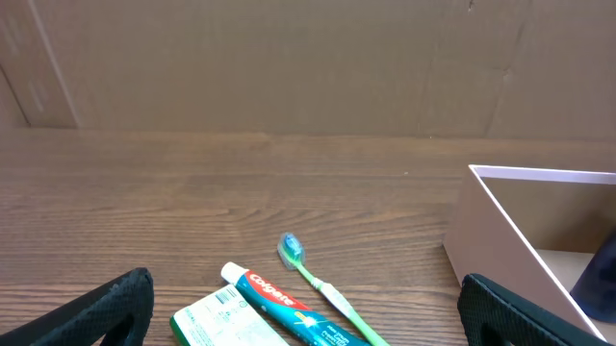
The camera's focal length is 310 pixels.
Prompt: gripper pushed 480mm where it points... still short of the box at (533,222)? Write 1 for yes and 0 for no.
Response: 0

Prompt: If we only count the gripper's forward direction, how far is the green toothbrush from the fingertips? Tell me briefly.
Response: The green toothbrush: 180mm.

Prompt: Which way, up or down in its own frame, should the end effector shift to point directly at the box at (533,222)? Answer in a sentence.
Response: Move the gripper down.

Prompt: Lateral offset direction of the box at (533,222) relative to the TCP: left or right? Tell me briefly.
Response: Right, no doubt.

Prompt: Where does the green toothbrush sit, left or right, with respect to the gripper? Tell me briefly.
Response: My answer: left.

